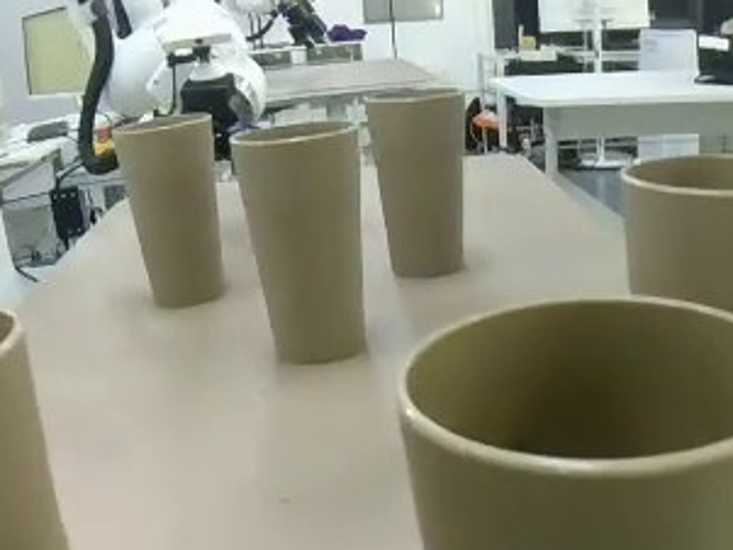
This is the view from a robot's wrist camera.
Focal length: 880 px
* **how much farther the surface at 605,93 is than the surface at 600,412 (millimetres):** 1826
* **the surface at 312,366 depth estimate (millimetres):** 605
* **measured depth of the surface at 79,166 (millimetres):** 2776
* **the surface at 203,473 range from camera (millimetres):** 476
